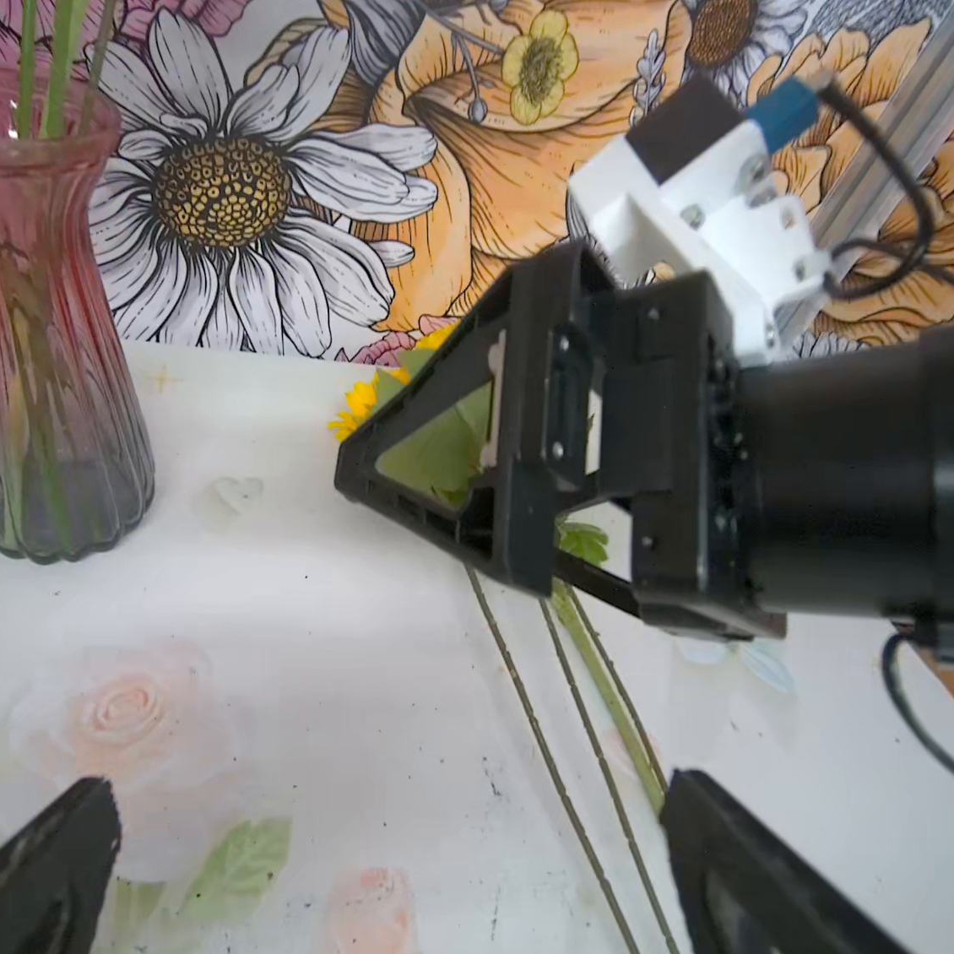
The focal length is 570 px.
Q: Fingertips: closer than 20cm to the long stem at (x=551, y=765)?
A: No
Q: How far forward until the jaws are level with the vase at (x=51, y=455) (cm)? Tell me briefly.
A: Still 19.8cm.
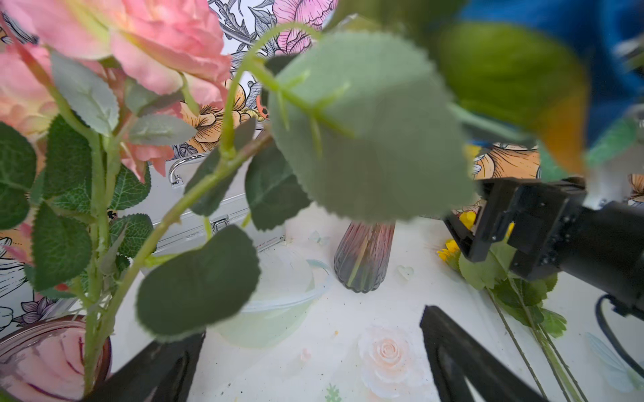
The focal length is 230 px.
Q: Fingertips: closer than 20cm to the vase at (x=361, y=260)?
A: No
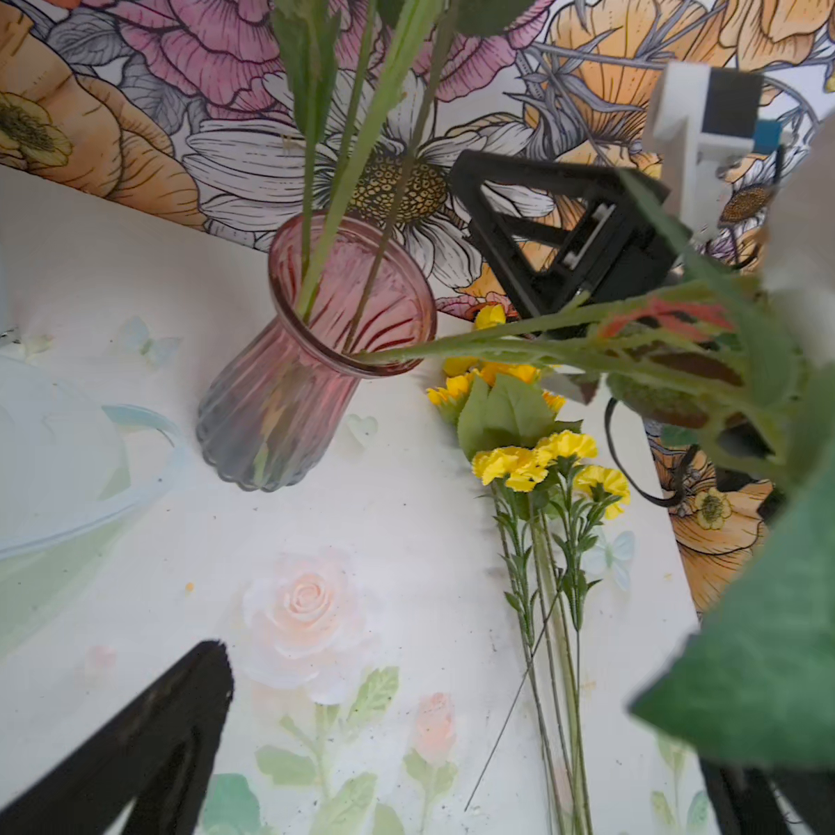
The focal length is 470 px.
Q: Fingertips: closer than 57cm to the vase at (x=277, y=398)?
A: Yes
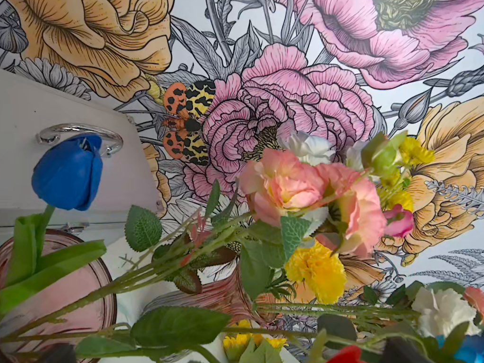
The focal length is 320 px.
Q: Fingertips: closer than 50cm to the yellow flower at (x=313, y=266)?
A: Yes
